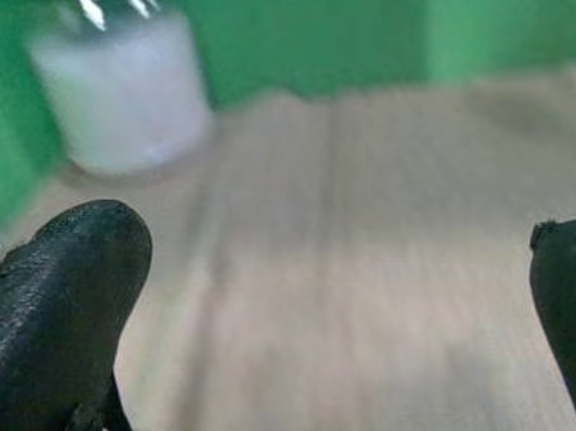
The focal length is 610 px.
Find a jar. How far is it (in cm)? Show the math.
Position in the image: (113, 56)
Edges: (37, 75), (192, 32)
Size in pixels = √((192 − 37)² + (75 − 32)²) = 161 px
Actual size ≈ 10.4 cm
Depth = focal length × actual size / size in pixels = 610 × 10.4 / 161 = 39.4 cm
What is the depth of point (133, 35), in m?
0.378
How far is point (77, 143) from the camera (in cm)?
41.4
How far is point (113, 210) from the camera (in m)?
0.096
